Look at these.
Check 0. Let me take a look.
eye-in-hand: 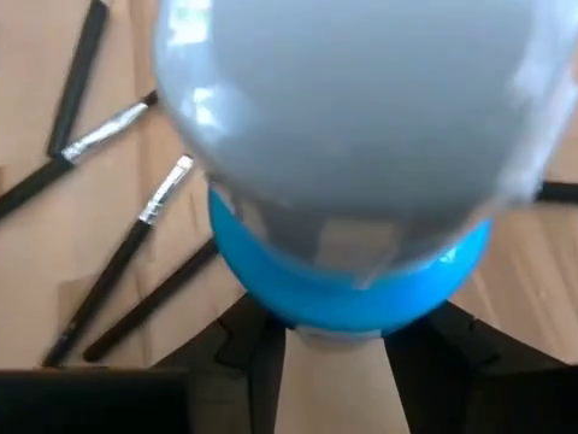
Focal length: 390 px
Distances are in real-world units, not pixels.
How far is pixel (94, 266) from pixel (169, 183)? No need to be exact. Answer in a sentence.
The actual distance between pixel (94, 266) and pixel (169, 183) is close to 2 inches.
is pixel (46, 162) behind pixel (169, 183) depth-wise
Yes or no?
Yes.
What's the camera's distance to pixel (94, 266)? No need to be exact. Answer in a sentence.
Seen from the camera, pixel (94, 266) lies at a depth of 6 inches.
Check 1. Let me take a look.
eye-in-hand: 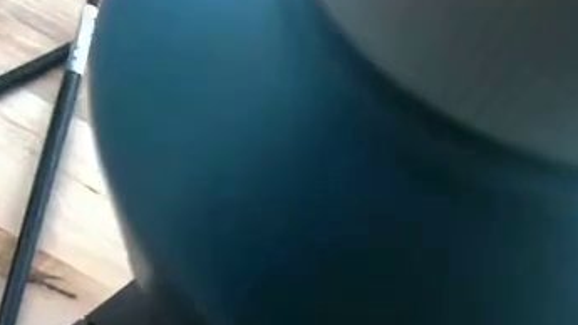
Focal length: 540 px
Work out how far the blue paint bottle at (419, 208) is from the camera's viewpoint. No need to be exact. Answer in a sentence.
As far as I can tell, the blue paint bottle at (419, 208) is 2 inches from the camera.
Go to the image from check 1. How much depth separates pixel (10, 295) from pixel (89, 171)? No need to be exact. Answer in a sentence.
The difference in camera distance, pixel (89, 171) minus pixel (10, 295), is 1 inch.
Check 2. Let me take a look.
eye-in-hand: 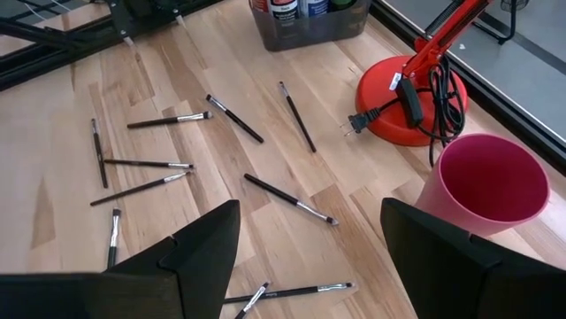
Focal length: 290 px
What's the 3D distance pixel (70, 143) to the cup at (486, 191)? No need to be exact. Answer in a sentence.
Pixel (70, 143) and the cup at (486, 191) sit about 22 inches from each other.
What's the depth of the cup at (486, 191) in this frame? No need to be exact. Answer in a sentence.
As far as I can tell, the cup at (486, 191) is 10 inches from the camera.
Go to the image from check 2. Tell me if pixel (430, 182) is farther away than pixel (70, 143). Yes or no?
No.
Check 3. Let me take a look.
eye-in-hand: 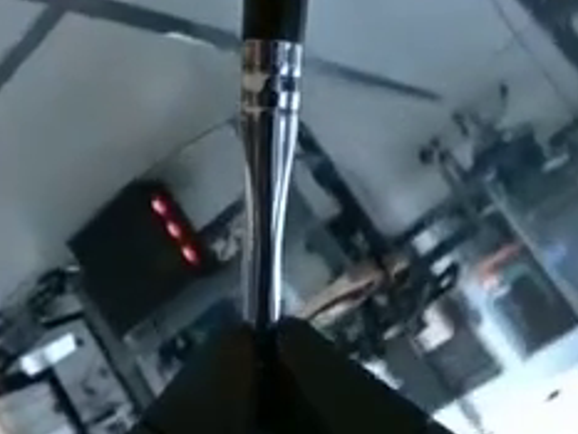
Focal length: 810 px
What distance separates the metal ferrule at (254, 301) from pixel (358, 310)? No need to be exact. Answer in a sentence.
The straight-line distance between the metal ferrule at (254, 301) and pixel (358, 310) is 135 inches.
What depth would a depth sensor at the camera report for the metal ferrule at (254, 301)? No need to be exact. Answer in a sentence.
Measured from the camera, the metal ferrule at (254, 301) is 4 inches away.
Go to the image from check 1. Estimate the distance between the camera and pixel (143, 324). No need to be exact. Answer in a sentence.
Seen from the camera, pixel (143, 324) lies at a depth of 3 inches.
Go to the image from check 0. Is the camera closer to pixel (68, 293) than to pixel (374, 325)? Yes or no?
No.
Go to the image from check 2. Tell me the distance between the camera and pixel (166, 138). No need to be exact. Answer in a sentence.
Relative to the camera, pixel (166, 138) sits at a depth of 17 inches.
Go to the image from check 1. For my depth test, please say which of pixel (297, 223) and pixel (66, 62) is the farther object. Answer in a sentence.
Between pixel (297, 223) and pixel (66, 62), the greater distance from the camera belongs to pixel (66, 62).
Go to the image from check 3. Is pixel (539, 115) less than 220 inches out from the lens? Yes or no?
Yes.
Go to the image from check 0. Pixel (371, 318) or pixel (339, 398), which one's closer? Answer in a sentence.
Comparing pixel (339, 398) and pixel (371, 318), the smaller distance from the camera belongs to pixel (371, 318).
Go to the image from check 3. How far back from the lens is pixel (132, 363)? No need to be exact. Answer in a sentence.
Pixel (132, 363) lies at roughly 140 inches from the camera.
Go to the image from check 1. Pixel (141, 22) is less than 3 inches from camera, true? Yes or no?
Yes.
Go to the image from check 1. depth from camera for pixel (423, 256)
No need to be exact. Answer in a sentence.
From where the picture was taken, pixel (423, 256) is about 2 inches away.
